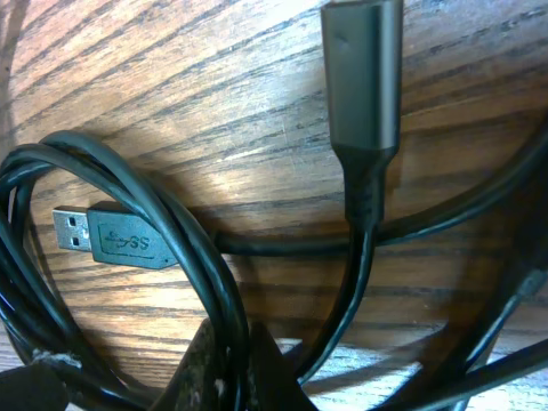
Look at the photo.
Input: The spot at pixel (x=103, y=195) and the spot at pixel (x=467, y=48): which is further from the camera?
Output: The spot at pixel (x=103, y=195)
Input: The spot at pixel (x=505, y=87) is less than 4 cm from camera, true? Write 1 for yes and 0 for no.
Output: 0
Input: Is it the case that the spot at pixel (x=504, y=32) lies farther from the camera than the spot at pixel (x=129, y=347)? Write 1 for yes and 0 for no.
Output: 0
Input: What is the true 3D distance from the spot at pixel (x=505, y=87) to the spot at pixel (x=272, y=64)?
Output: About 4 cm
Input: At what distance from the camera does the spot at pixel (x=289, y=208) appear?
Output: About 9 cm
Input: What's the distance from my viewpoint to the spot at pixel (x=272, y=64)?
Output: About 8 cm
